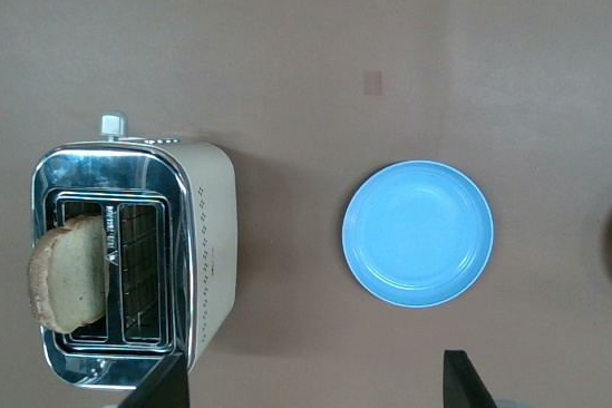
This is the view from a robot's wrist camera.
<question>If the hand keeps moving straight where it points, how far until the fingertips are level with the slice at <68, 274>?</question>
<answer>~22.3 centimeters</answer>
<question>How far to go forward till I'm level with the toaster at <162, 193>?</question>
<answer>~23.9 centimeters</answer>
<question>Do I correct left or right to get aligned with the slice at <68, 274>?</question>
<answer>left</answer>
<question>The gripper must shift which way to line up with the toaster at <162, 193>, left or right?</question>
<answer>left</answer>
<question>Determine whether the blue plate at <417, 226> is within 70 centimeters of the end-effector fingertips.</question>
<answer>yes</answer>
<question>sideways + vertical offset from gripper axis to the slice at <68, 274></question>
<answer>left by 24.2 centimeters / down by 2.7 centimeters</answer>
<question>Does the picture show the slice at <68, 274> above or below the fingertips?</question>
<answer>above</answer>
